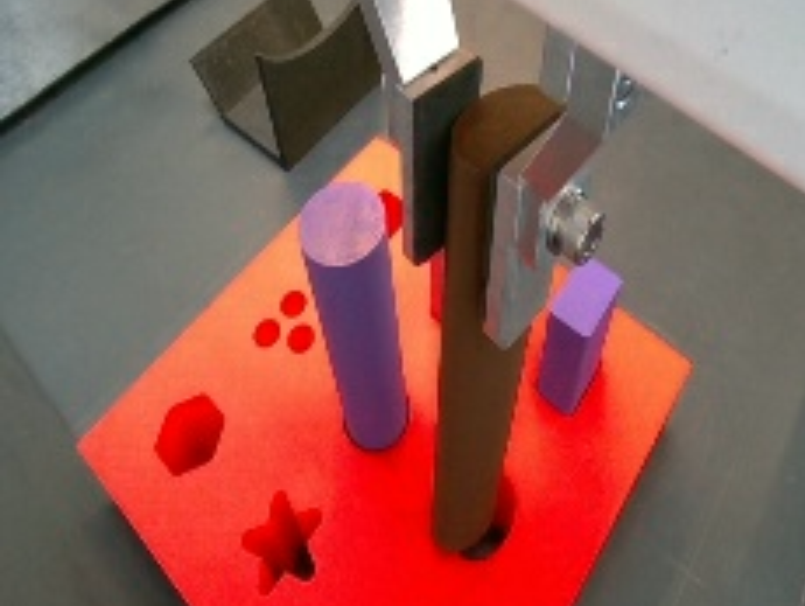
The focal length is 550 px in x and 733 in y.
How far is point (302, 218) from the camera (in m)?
0.200
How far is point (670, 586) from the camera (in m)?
0.290
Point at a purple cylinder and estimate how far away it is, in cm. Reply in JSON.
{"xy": [344, 239], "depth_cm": 19.5}
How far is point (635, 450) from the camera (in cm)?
27.0
